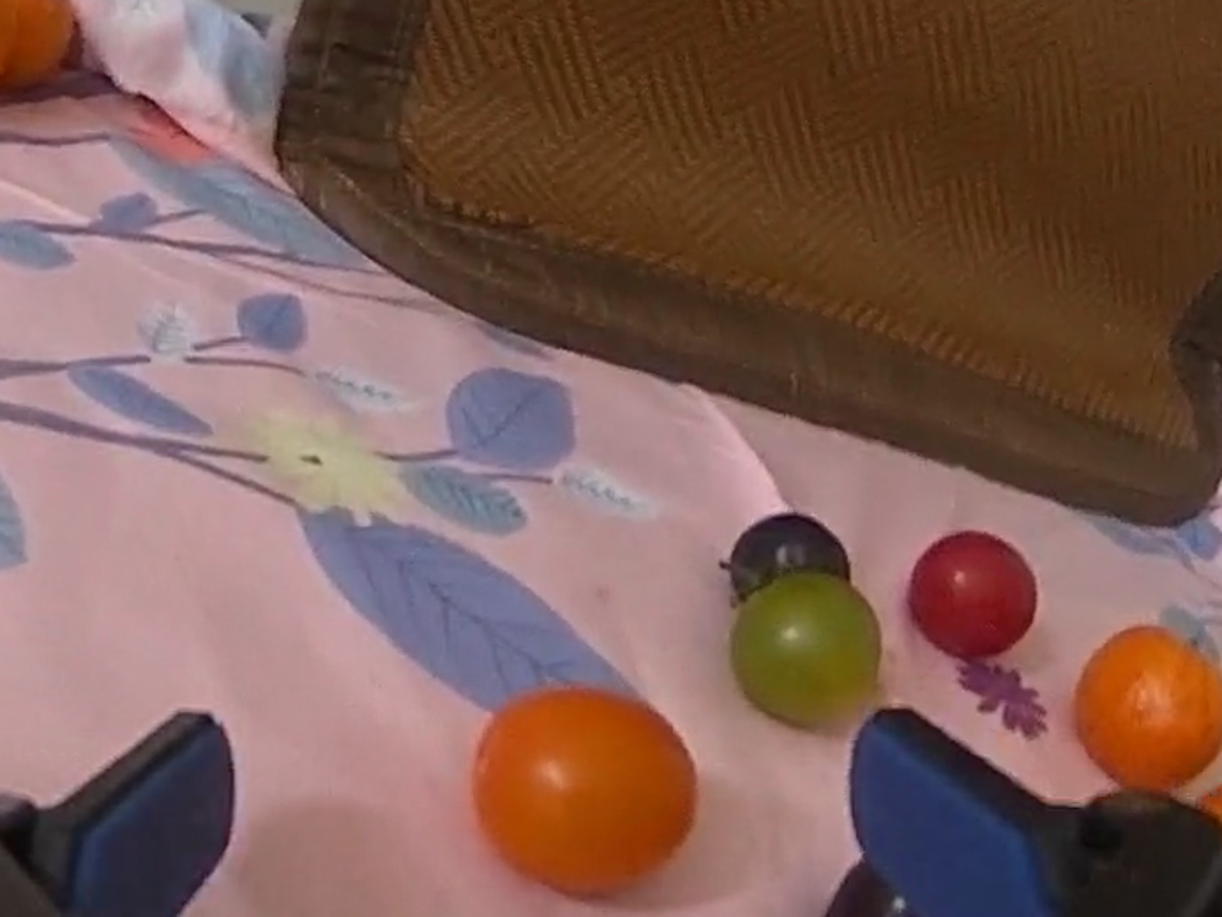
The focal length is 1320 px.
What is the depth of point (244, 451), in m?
0.23
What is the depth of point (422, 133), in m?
0.38
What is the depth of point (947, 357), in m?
0.42
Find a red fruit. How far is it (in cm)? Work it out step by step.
Pixel: (977, 598)
Edges: (973, 532), (973, 656)
Span in pixels = 656 - 532 = 124 px
Actual span ≈ 2.8 cm
Depth = focal length · actual span / span in pixels = 1320 · 2.8 / 124 = 29.8 cm
